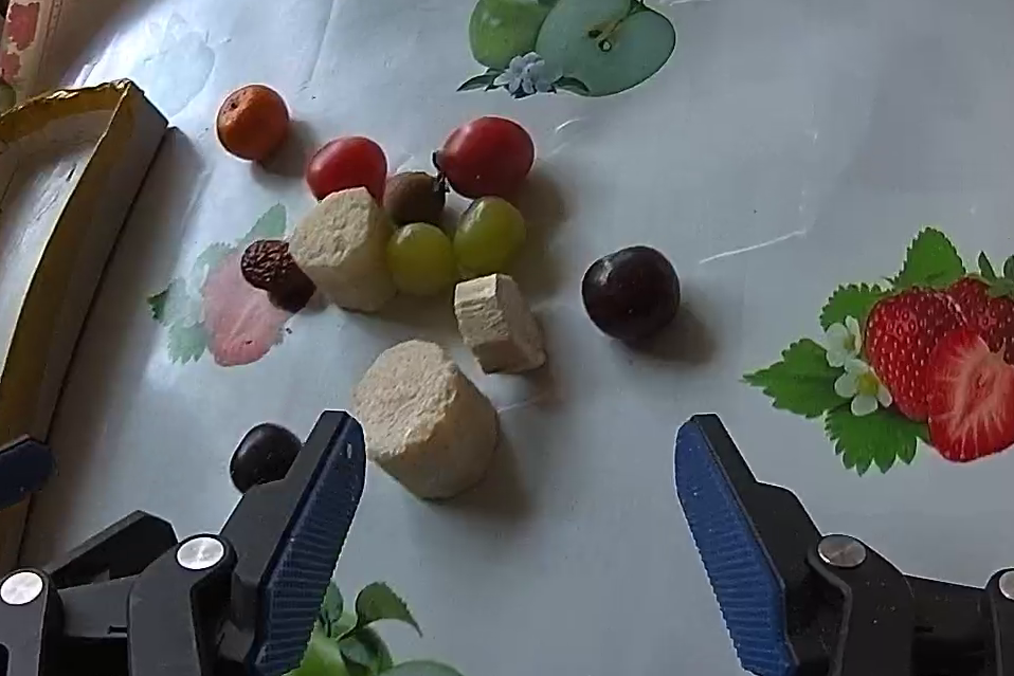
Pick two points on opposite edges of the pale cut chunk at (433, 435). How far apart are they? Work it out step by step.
Real size ~ 4.5 cm
Opposite edges: (371, 364), (474, 482)
Size in the image = sqrt((474 - 371)**2 + (482 - 364)**2) = 157 px
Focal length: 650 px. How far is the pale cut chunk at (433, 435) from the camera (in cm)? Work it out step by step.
Distance from the camera = focal length * real size / size in the image = 650 * 4.5 / 157 = 18.6 cm
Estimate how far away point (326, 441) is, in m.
0.101
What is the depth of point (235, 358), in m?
0.237
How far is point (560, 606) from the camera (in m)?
0.156
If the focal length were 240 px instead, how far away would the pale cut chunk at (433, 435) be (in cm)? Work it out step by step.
Distance from the camera = focal length * real size / size in the image = 240 * 4.5 / 157 = 6.9 cm
